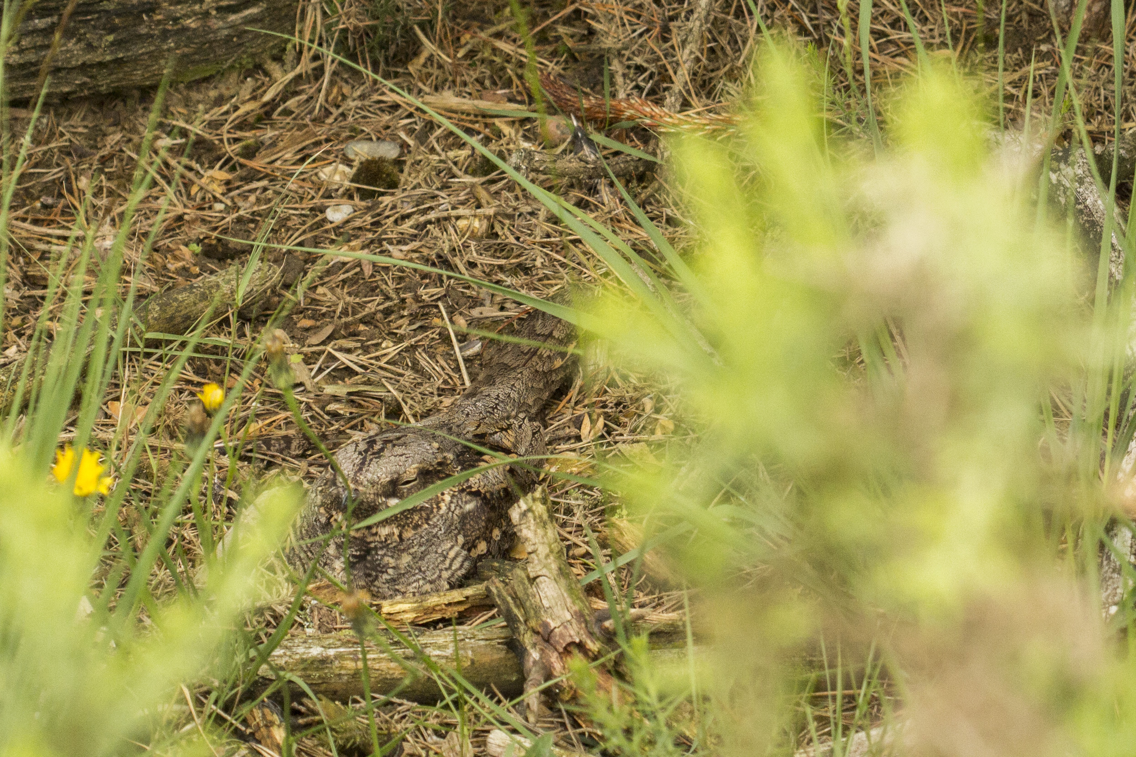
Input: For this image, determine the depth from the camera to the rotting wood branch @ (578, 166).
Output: Roughly 81.2 cm
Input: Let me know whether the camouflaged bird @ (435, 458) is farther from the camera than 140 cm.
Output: No
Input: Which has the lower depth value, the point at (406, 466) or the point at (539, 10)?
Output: The point at (406, 466)
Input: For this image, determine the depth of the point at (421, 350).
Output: Roughly 75.6 cm
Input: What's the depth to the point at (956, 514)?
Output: Roughly 26.7 cm
